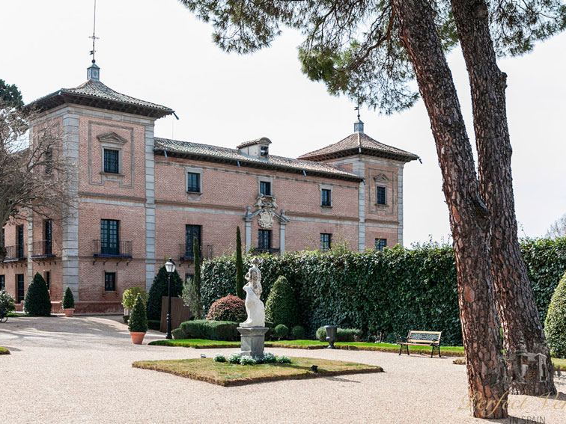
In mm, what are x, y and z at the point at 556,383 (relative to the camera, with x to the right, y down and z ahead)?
(4419, 2769, 10689)

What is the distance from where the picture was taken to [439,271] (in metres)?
16.8

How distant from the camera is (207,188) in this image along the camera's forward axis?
110ft

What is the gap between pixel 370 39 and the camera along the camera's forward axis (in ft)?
42.0

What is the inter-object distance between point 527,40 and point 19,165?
63.4ft

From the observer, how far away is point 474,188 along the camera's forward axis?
782 centimetres

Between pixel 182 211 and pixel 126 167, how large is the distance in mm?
3590

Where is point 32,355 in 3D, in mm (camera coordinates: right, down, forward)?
(-5556, 3189, 14617)

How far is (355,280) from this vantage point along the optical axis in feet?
62.5

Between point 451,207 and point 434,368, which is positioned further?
point 434,368

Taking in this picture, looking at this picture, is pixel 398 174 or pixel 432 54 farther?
pixel 398 174

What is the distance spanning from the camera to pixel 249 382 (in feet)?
33.5

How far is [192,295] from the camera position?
82.7 feet

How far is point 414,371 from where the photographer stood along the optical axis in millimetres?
12405

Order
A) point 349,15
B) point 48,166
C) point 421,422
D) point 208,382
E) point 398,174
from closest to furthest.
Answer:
point 421,422 < point 208,382 < point 349,15 < point 48,166 < point 398,174

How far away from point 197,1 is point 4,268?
25.8m

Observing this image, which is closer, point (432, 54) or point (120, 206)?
point (432, 54)

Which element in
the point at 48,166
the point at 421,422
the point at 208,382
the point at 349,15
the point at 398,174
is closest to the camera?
the point at 421,422

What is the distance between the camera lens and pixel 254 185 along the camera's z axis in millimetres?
35398

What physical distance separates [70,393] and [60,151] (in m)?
20.6

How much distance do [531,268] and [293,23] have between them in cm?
778

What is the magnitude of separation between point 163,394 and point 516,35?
9.34 meters

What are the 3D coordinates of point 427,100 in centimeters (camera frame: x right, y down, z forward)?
(178, -138, 818)
